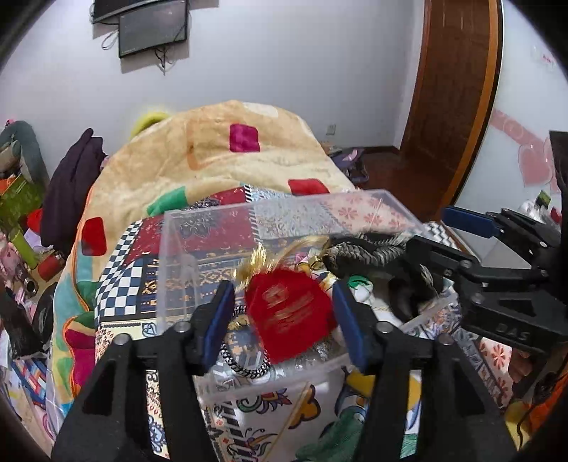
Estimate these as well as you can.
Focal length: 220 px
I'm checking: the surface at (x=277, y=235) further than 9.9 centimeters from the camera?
yes
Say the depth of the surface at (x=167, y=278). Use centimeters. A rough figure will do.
13
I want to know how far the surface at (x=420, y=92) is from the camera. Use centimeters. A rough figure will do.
143
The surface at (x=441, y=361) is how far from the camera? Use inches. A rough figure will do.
2
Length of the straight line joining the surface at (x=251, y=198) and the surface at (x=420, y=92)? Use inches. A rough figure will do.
82
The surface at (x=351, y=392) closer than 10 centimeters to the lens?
no
